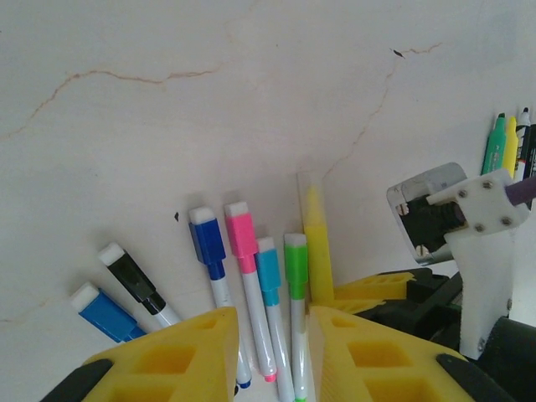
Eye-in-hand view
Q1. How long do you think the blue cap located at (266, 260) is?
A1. It's about 42mm long.

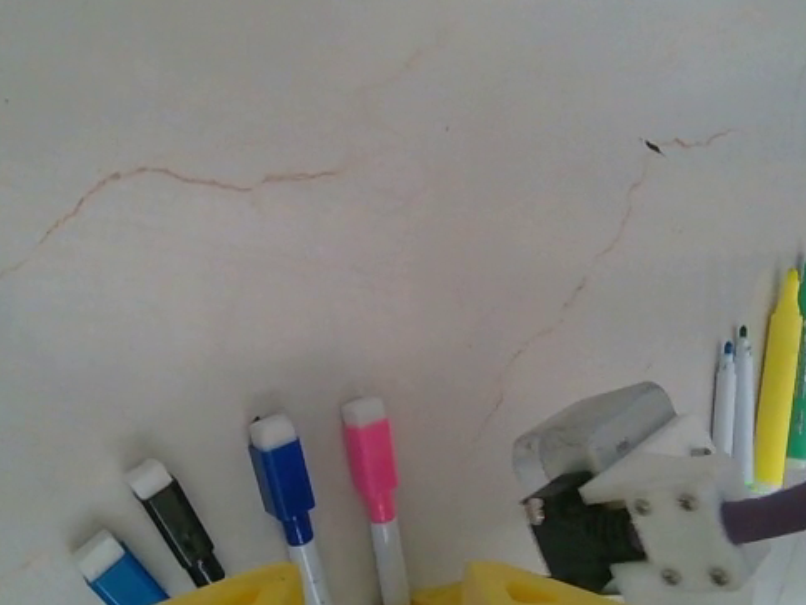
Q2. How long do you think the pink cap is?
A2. It's about 41mm long.

